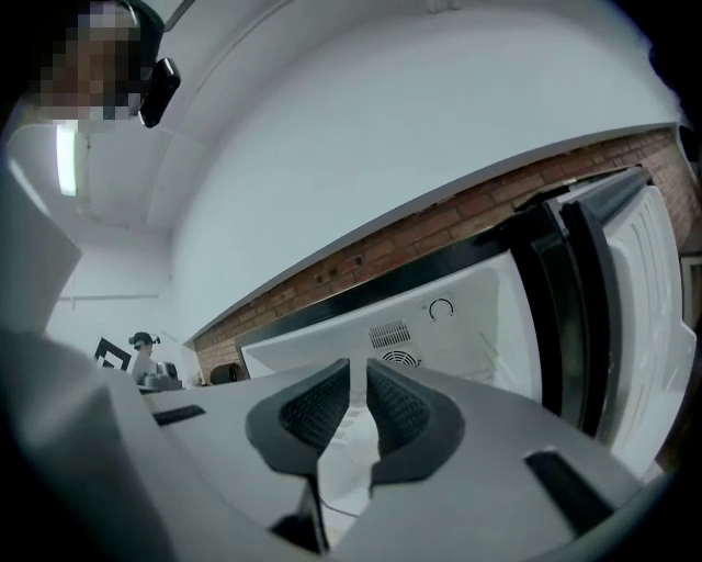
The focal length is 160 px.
Of the spot at 219,351 and the spot at 346,291, the one with the larger depth is the spot at 219,351.
The distance between the lens and the spot at 397,298 is 128 mm.
Seen from the camera, the spot at 342,215 lies further off than the spot at 378,349 by about 130 mm.
The depth of the spot at 264,319 is 848 mm.
The 3D distance between the spot at 346,291 and the spot at 342,215 comes to 384 mm.
The camera sees the spot at 472,192 at a depth of 432 mm.
Taking depth into account, the spot at 397,298 and the spot at 219,351 are 1757 mm apart.
